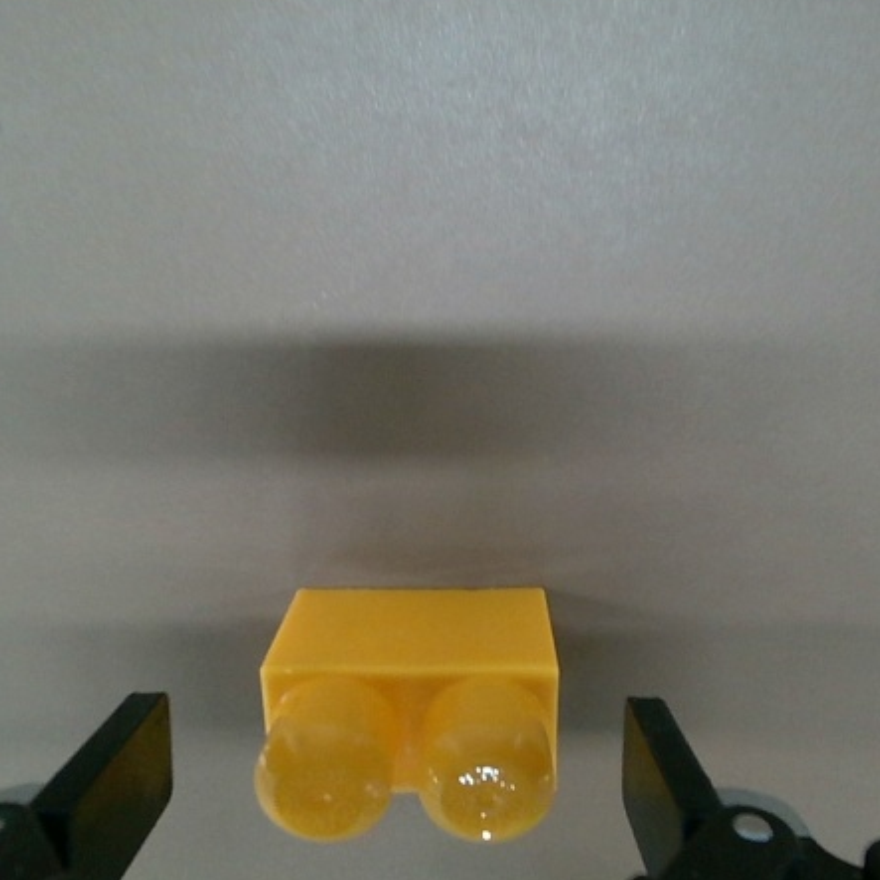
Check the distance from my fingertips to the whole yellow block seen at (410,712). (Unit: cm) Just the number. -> 0.8
